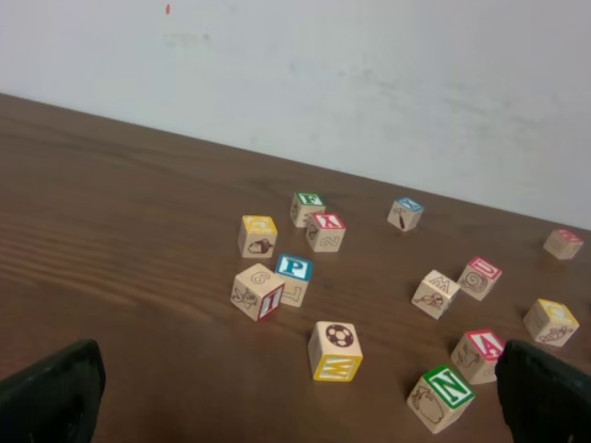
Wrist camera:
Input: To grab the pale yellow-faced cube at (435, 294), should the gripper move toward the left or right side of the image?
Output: Right
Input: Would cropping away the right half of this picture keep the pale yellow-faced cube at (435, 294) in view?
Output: No
